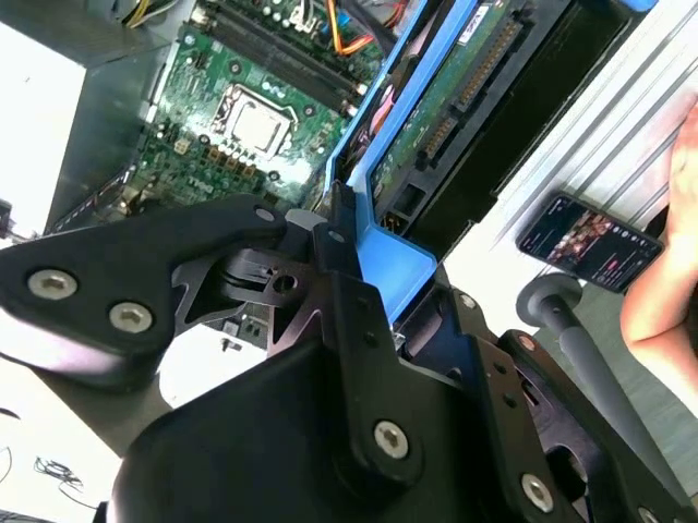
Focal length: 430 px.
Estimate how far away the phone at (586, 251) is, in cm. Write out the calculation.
Real span ≈ 8.0 cm
Opposite edges: (575, 275), (604, 213)
Span in pixels = √((604 - 575)² + (275 - 213)²) = 68 px
Depth = focal length × real span / span in pixels = 430 × 8.0 / 68 = 50.6 cm
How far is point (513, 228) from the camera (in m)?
0.49
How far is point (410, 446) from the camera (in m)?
0.07
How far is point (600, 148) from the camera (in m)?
0.44
